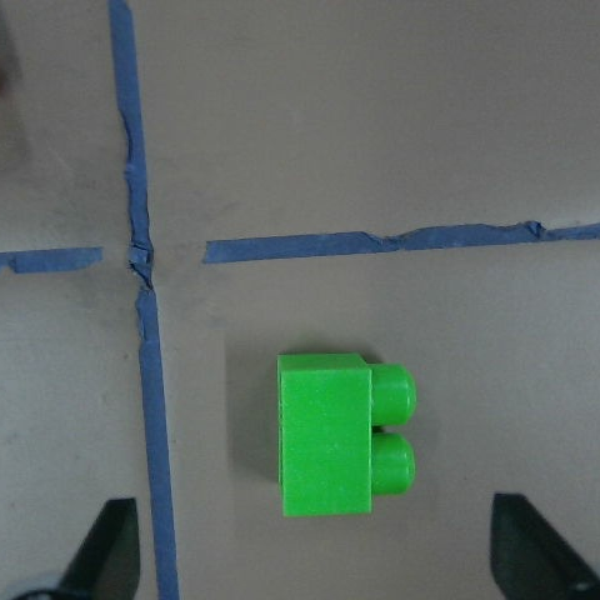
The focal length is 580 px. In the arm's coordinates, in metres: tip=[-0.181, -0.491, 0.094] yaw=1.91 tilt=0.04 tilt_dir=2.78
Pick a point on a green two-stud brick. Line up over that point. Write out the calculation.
Green two-stud brick: at (329, 433)
Where the gripper would land: (293, 424)
Offset right in the image ≈ 0.014 m
Offset up in the image ≈ -0.004 m
Image right, in the arm's axes = (cos(yaw), sin(yaw)) = (cos(1.91), sin(1.91)) = (-0.333, 0.943)
Image up, in the arm's axes = (-sin(yaw), cos(yaw)) = (-0.943, -0.333)
Move = offset right · image right + offset up · image up = 0.014 · (-0.333, 0.943) + (-0.004) · (-0.943, -0.333) = (-0.001, 0.015) m
Target = tip + move = (-0.181, -0.491) + (-0.001, 0.015) = (-0.182, -0.476) m
Length of the move = √((-0.001)² + 0.015²) = 0.015 m
Lined up before moving (within 0.02 m)? 0.015 < 0.02, so yes
